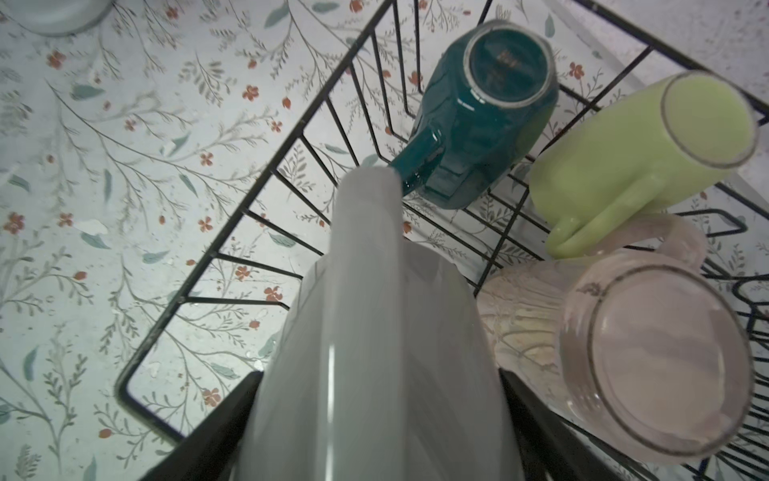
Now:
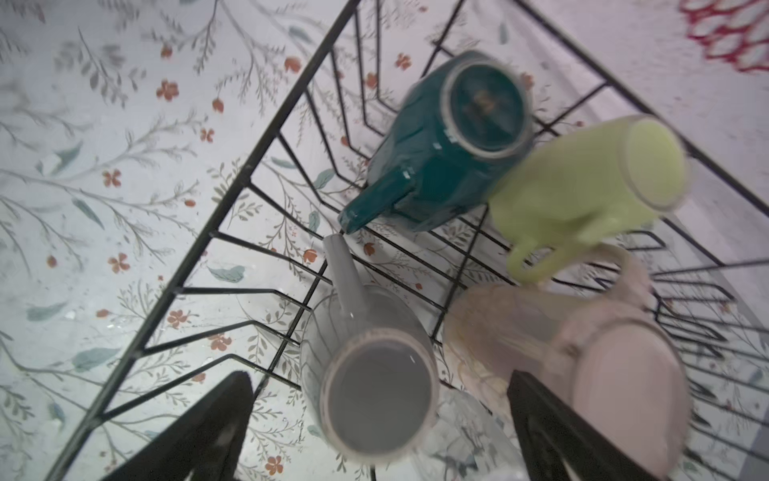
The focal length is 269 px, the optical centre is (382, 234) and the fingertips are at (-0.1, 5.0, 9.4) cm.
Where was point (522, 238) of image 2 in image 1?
[562, 217]
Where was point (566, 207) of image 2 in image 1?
[605, 174]
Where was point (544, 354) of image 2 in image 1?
[565, 299]
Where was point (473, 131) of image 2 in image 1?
[494, 86]
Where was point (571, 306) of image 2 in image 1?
[601, 257]
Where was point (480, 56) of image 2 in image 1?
[502, 22]
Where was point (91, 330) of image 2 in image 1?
[182, 274]
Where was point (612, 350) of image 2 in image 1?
[641, 293]
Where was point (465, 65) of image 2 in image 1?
[486, 30]
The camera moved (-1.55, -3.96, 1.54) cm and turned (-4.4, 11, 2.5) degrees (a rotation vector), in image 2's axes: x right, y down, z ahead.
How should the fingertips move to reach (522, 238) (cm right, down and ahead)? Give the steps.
In image 1: (562, 217)
Lens distortion: small
Without the rotation = (562, 217) rotated by (4.4, -11, -2.5) degrees = (495, 193)
Shift in y = 193 - 238 = -45 px
Pixels from centre = 193 - 234 = -41 px
Depth = (focal length · move down - pixels from centre · move ahead) / shift = (269 · (-3.96) - (-41) · 1.54) / (-45) = (-1065.24 - (-63.14)) / (-45) = -1002.1 / (-45) = 22.3 cm
Right of the camera = (x - centre x) · depth / focal length = (522 - 382) · 22.3 / 269 = 11.6 cm
Down from the camera = (y - centre y) · depth / focal length = (238 - 234) · 22.3 / 269 = 0.3 cm
Offset = (right, down, depth) - fingertips = (11.6, 0.3, 22.3) - (-0.1, 5.0, 9.4) = (11.7, -4.7, 12.9) cm
Between the fingers? no
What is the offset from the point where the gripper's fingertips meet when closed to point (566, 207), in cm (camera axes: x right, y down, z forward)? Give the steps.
In image 1: (605, 174)
Lens distortion: small
Without the rotation = (605, 174) rotated by (4.4, -11, -2.5) degrees = (530, 153)
Shift in y = 153 - 207 = -54 px
Pixels from centre = 153 - 234 = -81 px
Depth = (focal length · move down - pixels from centre · move ahead) / shift = (269 · (-3.96) - (-81) · 1.54) / (-54) = (-1065.24 - (-124.74)) / (-54) = -940.5 / (-54) = 17.4 cm
Right of the camera ≈ 11.9 cm
Down from the camera ≈ -1.6 cm
Offset = (right, down, depth) - fingertips = (11.9, -1.6, 17.4) - (-0.1, 5.0, 9.4) = (12.0, -6.6, 8.0) cm
Between the fingers? no
